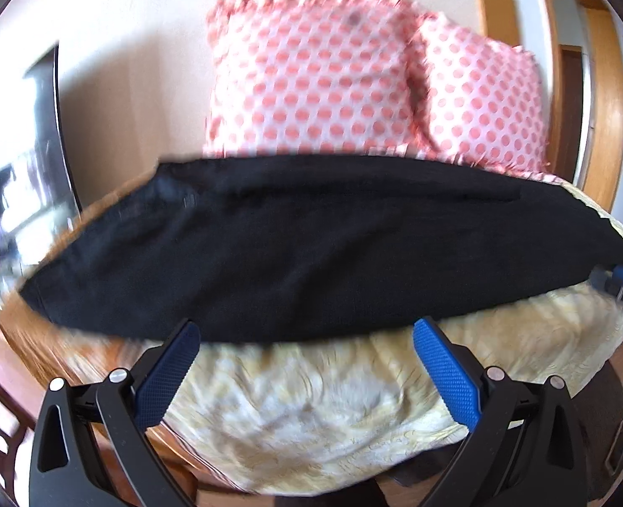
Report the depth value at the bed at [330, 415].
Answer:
approx. 4.6 in
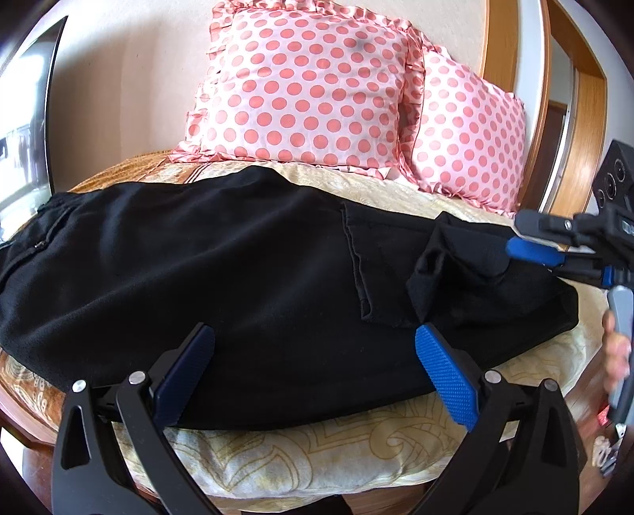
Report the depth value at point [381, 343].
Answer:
approx. 5.0 in
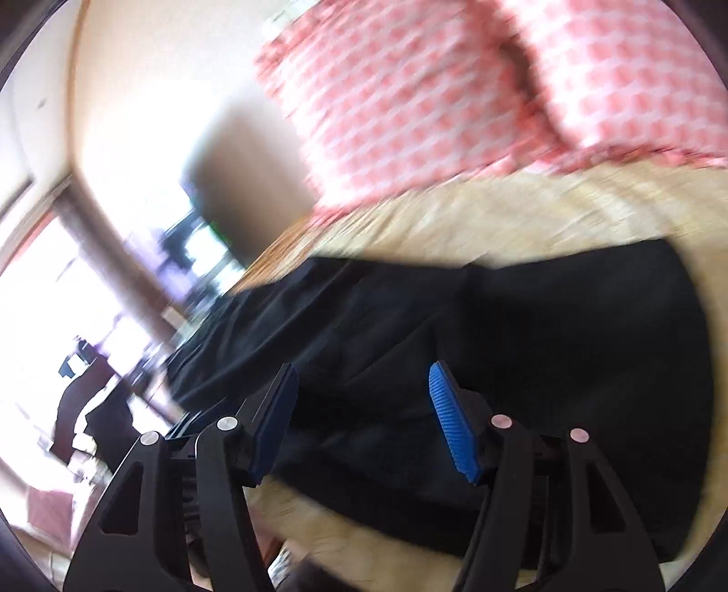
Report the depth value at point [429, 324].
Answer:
approx. 8.4 in
